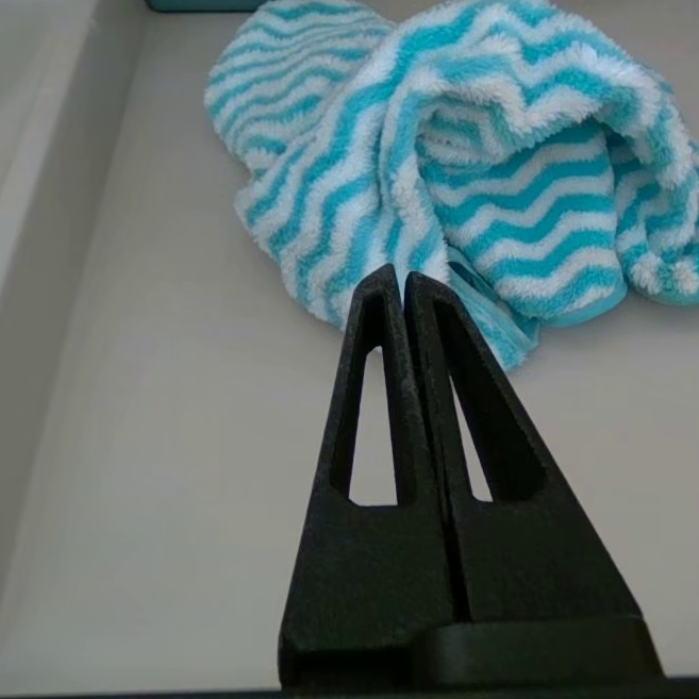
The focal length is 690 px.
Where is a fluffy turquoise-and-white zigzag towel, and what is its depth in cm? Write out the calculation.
Location: (462, 142)
Endpoints: (248, 229), (673, 98)
Apparent span = √((673 − 248)² + (229 − 98)²) = 445 px
True span ≈ 18.2 cm
Distance from the camera = focal length × true span ÷ apparent span = 690 × 18.2 ÷ 445 = 28.2 cm
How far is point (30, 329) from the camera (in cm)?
28.7
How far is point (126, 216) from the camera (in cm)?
34.9
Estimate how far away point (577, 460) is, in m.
0.283
